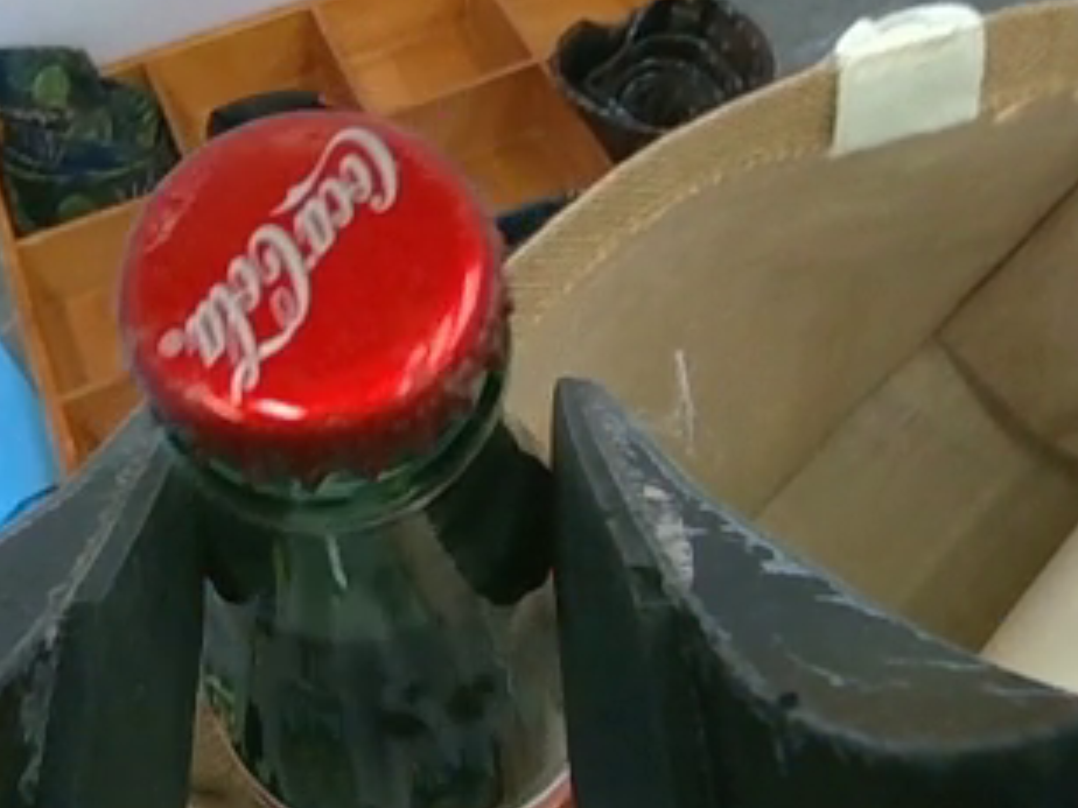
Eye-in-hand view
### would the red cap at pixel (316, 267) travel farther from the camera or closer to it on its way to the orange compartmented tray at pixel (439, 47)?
farther

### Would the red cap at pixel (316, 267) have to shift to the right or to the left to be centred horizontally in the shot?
right

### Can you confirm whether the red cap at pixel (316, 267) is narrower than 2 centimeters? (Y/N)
N

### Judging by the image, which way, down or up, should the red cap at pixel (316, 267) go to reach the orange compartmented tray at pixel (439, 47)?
up

